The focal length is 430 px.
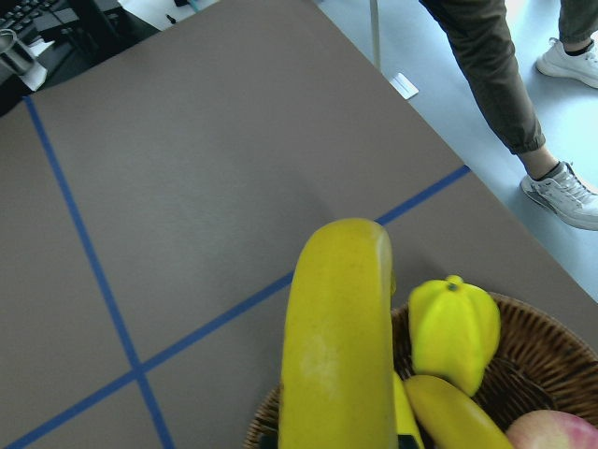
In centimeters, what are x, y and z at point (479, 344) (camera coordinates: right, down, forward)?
(13.7, 9.2, 32.6)

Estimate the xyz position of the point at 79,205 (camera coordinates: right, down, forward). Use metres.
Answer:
(-0.270, -0.022, 0.529)

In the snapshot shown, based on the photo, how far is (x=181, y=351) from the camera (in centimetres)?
44.3

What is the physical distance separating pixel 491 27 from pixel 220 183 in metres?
0.701

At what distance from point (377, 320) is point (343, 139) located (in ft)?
1.332

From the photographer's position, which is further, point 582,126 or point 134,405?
point 582,126

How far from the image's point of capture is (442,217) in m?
0.465

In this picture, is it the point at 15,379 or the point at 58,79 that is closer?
the point at 15,379

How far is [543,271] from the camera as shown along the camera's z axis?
427mm

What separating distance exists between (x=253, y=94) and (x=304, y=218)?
7.59 inches

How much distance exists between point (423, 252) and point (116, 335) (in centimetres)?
33.7

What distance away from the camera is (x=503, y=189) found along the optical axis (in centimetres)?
121.9

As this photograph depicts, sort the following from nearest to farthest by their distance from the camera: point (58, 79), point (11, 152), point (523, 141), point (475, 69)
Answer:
point (11, 152) → point (58, 79) → point (475, 69) → point (523, 141)

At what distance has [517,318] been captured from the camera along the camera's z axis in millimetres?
346

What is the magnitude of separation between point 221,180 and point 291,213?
98 mm

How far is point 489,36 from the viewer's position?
890 millimetres

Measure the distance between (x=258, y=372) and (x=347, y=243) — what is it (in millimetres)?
312

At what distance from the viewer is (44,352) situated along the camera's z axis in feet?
1.510

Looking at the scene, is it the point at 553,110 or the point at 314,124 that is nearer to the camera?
the point at 314,124

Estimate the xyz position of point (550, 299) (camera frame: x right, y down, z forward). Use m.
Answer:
(0.243, 0.074, 0.416)

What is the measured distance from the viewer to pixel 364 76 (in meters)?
0.553

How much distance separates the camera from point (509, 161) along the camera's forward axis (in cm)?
124.9

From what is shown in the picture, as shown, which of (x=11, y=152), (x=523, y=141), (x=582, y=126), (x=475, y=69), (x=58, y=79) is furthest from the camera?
(x=582, y=126)
